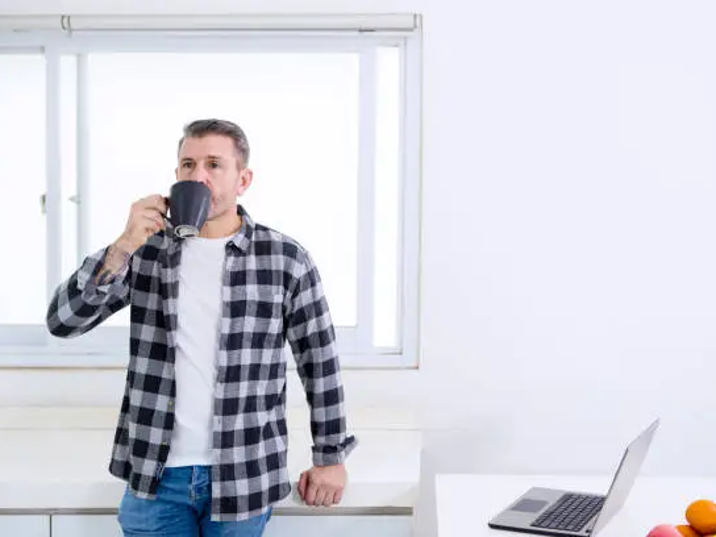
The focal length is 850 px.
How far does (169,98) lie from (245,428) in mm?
1314

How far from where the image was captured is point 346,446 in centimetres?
185

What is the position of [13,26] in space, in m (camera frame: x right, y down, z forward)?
(-1.01, -0.71, 2.52)

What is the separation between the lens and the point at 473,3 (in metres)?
2.48

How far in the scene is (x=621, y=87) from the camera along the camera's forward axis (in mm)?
2485

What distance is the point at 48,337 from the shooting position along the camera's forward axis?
104 inches

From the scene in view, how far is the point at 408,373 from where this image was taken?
2.56 metres

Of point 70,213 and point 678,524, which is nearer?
point 678,524

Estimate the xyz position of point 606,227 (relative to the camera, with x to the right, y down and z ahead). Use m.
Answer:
(0.73, -0.12, 2.51)

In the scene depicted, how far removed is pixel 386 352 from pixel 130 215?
1172 mm

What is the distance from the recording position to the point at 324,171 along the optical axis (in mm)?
2654

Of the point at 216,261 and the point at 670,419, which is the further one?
the point at 670,419

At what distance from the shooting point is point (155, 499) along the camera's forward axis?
169 centimetres

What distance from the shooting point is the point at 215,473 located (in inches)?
65.5

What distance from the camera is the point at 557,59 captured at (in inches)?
97.8

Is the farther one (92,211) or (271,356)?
(92,211)

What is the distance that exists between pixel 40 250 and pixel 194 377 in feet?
4.06

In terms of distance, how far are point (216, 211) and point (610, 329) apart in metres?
1.35

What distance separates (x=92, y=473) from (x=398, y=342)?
0.98 metres

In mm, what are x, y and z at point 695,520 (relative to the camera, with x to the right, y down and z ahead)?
(622, 464, 1565)

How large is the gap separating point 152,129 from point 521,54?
45.0 inches
